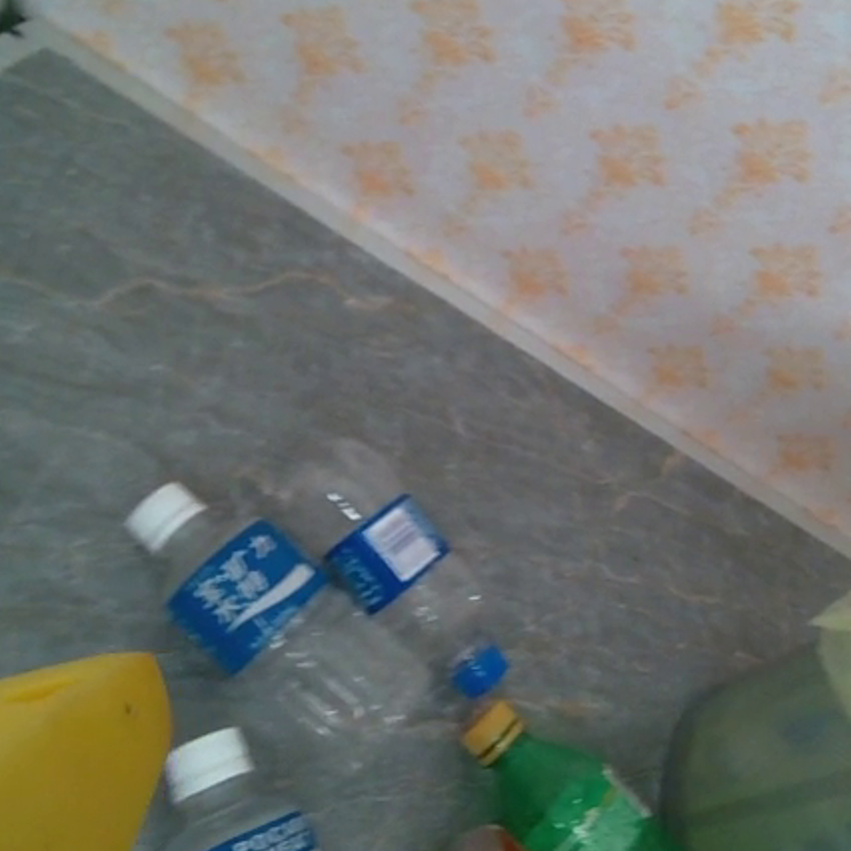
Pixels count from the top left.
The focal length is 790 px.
### To make the orange cap at pixel (498, 726) bump the white-capped bottle at pixel (240, 832) by a sideways shove, should the shove go leftward or rightward, as the camera sees it? Format: JSON
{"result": "leftward"}

### Scanning the photo from the right edge inward, does the blue-capped bottle at pixel (342, 502) show up later than the green bottle at pixel (570, 812)? Format: JSON
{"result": "yes"}

### To push the white-capped bottle at pixel (240, 832) away from the green bottle at pixel (570, 812), should I put my hand on the left or right side of the white-capped bottle at pixel (240, 832), as seen from the camera? Format: JSON
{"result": "right"}

